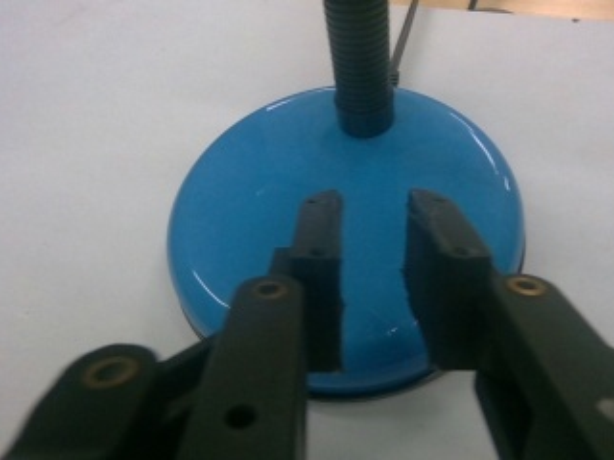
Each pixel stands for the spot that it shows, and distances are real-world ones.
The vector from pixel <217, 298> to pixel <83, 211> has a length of 4.2 inches.
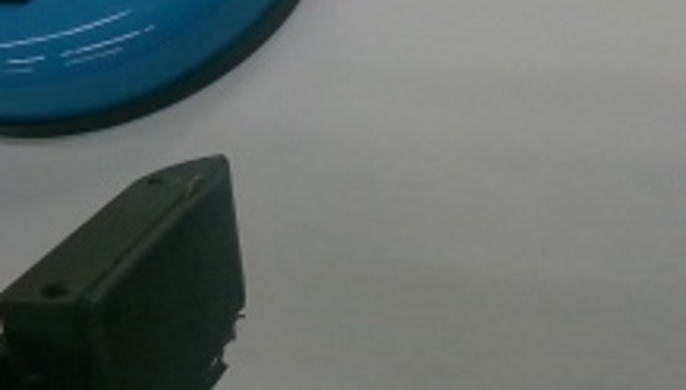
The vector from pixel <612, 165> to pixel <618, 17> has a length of 2.0 inches.
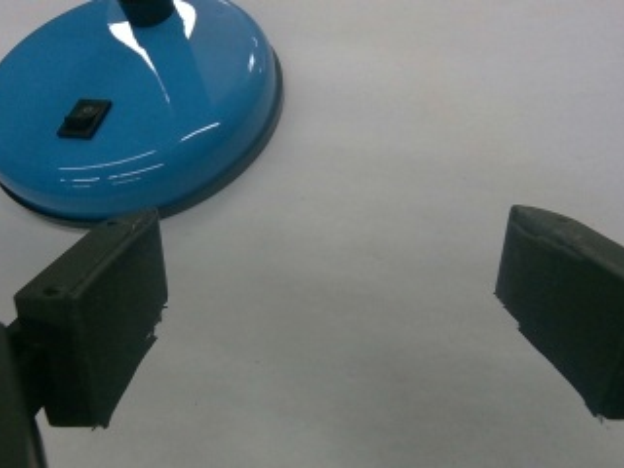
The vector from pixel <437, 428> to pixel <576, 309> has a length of 2.7 inches.
